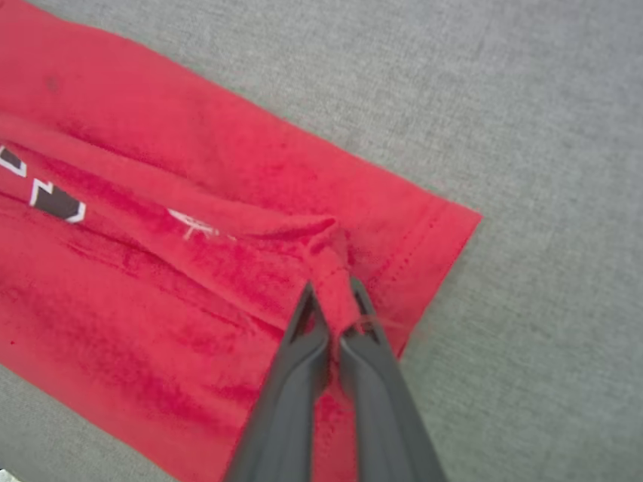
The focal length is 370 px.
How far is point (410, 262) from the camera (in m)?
0.135
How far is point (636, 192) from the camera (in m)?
0.132
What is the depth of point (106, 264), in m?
0.153
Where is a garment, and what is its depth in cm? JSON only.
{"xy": [151, 248], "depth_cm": 14.8}
